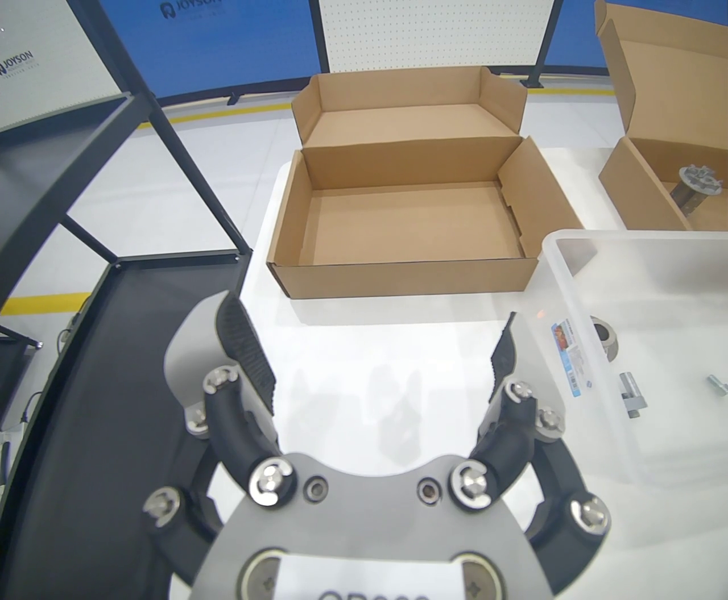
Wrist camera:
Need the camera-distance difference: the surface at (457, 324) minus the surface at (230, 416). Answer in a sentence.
It's 0.212 meters farther away.
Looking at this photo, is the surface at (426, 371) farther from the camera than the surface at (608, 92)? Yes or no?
no
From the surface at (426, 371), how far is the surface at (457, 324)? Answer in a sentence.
I'd say 0.063 meters.
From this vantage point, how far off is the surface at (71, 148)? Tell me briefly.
Roughly 0.300 meters.
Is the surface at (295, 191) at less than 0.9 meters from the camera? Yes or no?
yes
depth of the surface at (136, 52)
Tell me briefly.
1.441 meters from the camera.
